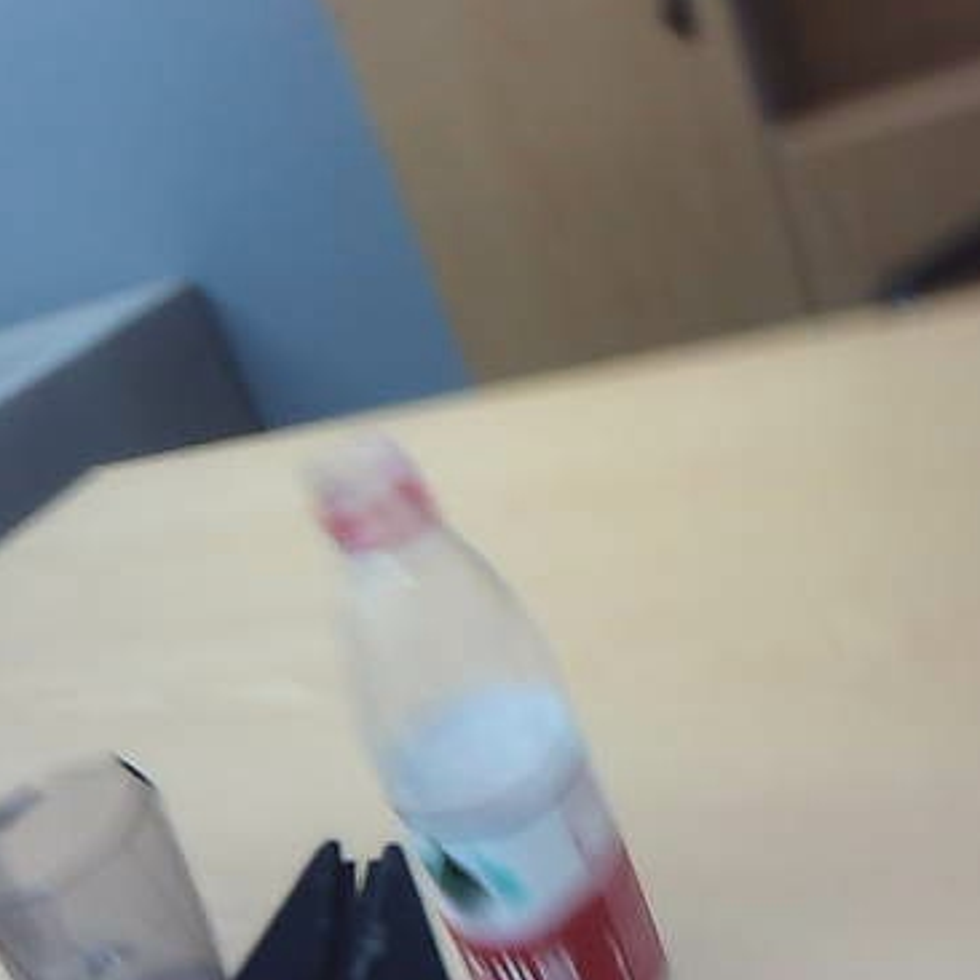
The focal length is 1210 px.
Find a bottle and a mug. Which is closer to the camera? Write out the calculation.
Bottle: at (483, 788), depth ≈ 34.8 cm
Mug: at (92, 903), depth ≈ 45.3 cm
Comparison: 34.8 < 45.3
Closer: bottle
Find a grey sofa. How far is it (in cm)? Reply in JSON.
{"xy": [49, 429], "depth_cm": 212.7}
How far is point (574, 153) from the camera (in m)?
1.638
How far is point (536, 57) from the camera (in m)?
1.601
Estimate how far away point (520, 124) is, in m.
1.649
